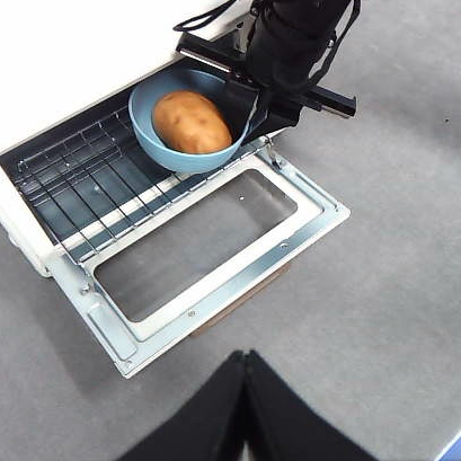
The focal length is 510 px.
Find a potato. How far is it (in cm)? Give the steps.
Position in the image: (188, 122)
Endpoints: (162, 138), (218, 109)
Apparent span = sqrt((218 - 162)^2 + (138 - 109)^2) = 63 px
Actual span: about 6.6 cm
Depth = focal length * actual span / apparent span = 510 * 6.6 / 63 = 53.4 cm
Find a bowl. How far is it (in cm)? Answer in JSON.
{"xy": [163, 82], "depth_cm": 53.8}
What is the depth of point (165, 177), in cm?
59.5
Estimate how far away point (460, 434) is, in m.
0.47
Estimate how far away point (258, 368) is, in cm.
11.8
